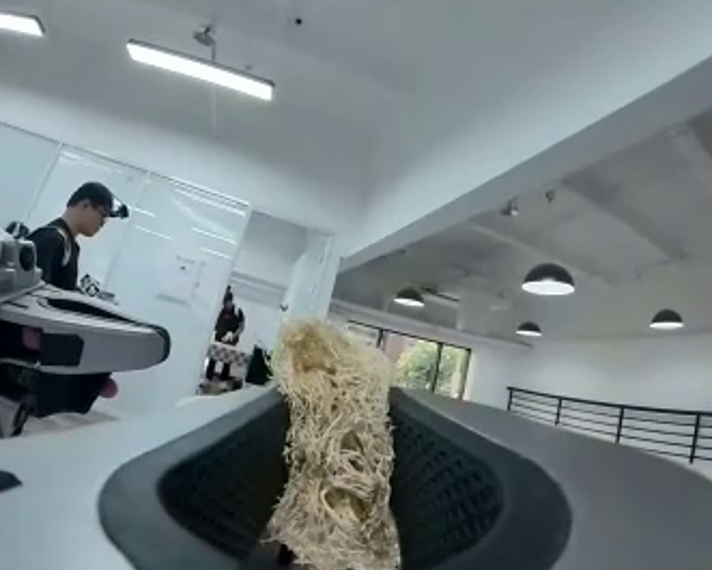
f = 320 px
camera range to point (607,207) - 142.1 in
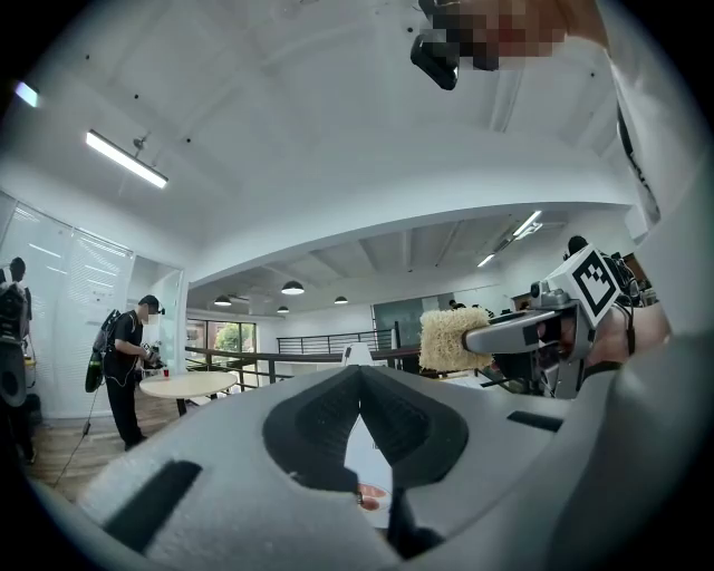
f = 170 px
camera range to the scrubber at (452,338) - 6.7 in
